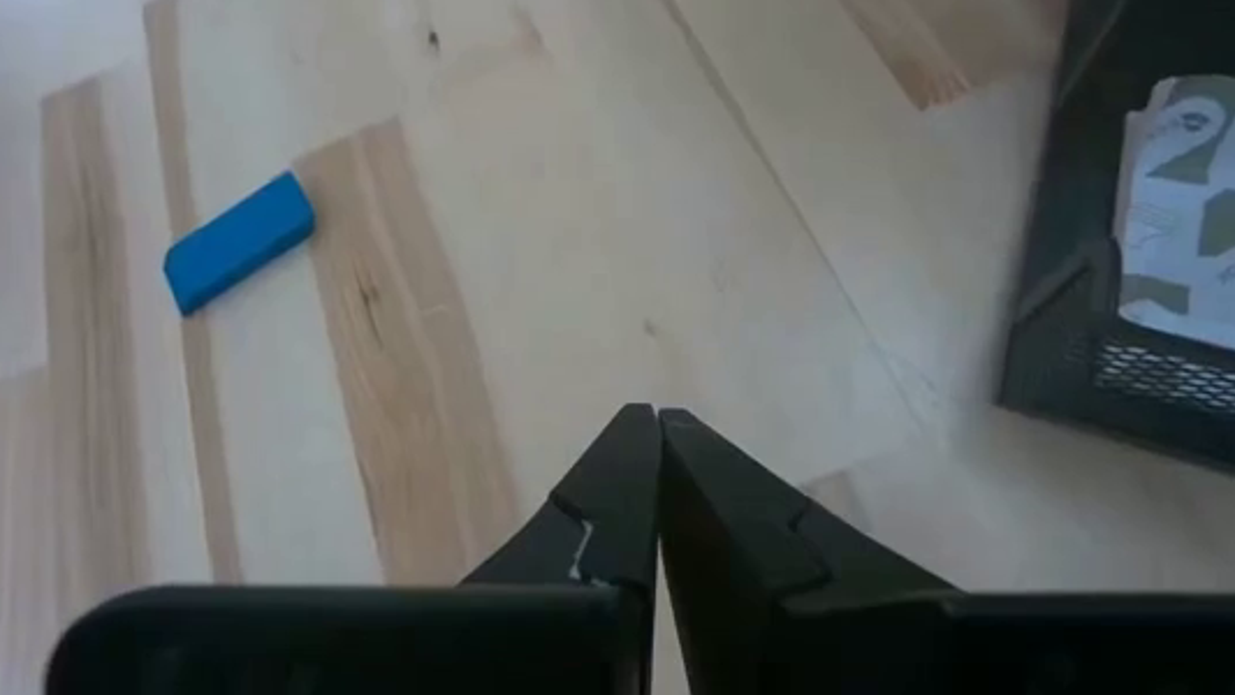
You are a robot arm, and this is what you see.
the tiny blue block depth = 23 centimeters.
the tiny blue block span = 5 centimeters.
